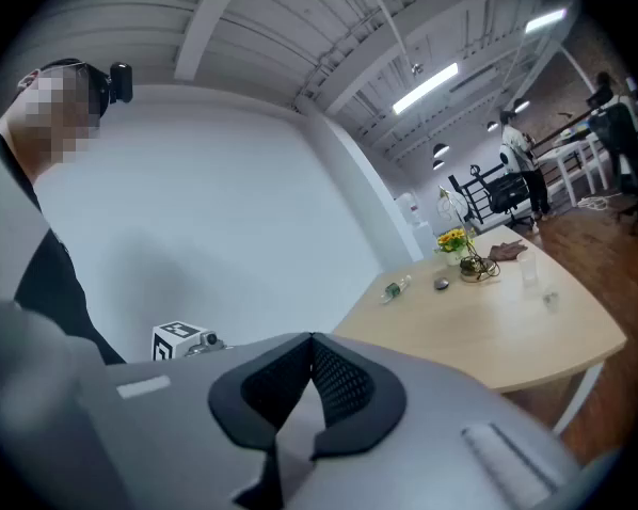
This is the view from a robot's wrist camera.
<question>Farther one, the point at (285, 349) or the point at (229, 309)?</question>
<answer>The point at (229, 309).</answer>
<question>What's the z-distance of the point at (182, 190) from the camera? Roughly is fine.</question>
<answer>60 cm.</answer>
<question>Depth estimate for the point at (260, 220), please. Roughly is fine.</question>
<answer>83 cm.</answer>
